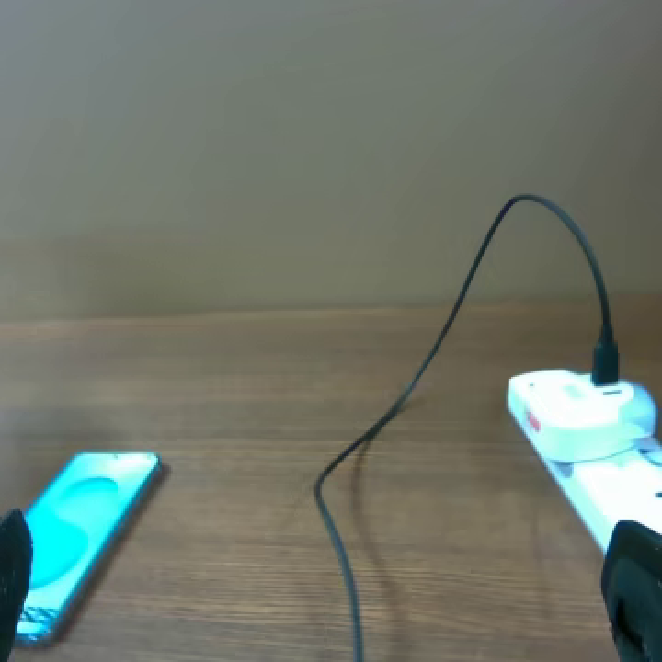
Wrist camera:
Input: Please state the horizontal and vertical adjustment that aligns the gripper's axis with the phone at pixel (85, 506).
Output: 5.9 inches left, 7.4 inches down
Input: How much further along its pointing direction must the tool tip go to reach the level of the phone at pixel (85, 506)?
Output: 8.8 inches
